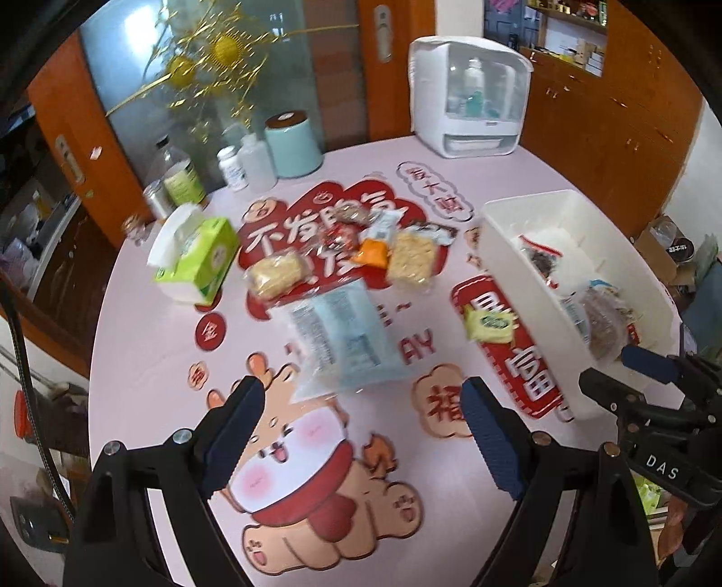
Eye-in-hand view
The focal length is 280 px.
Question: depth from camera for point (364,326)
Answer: 32.0 cm.

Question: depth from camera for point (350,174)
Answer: 54.0 cm.

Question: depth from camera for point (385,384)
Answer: 30.2 cm.

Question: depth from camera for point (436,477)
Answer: 24.1 cm.

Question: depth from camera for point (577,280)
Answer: 35.0 cm.

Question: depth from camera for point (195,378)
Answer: 31.8 cm.

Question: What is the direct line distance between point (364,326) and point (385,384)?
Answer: 7.1 cm.

